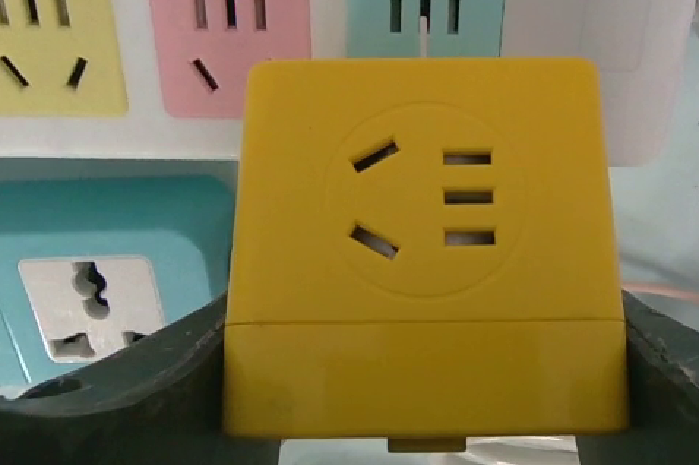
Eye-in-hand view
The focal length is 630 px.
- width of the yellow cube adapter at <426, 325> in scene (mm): 56
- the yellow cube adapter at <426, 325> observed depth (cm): 8.9
